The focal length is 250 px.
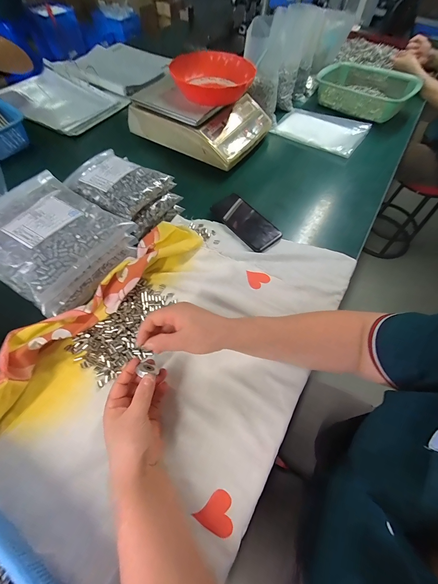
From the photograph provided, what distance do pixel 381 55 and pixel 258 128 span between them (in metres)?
0.73

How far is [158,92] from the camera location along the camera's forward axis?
670 millimetres

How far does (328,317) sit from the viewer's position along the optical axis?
0.36 metres

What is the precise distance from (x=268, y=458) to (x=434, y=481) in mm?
220

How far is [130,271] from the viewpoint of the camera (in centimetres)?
43.7

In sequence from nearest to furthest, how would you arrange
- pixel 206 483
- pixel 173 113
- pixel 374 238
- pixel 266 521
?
pixel 206 483
pixel 266 521
pixel 173 113
pixel 374 238

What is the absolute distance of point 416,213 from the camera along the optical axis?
1354 millimetres

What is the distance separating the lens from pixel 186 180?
29.83 inches

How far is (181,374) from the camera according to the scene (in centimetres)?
38.4

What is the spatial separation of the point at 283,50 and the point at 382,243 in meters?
1.08

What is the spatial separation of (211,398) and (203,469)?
0.286 ft

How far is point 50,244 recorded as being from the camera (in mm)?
373

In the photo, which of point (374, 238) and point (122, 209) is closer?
point (122, 209)

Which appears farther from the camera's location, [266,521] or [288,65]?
[288,65]

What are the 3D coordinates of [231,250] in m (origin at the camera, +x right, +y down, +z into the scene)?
(0.026, -0.085, 0.515)

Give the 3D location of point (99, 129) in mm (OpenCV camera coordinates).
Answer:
(-355, -483, 747)

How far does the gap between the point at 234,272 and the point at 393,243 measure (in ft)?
4.52

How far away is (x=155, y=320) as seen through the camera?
314mm

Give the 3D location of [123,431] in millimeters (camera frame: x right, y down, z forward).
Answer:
(-108, 159, 286)

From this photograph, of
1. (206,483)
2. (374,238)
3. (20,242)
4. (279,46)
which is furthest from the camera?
(374,238)

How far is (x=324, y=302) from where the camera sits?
1.515 ft

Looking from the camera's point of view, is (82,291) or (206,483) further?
(82,291)

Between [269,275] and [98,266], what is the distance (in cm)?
31.1
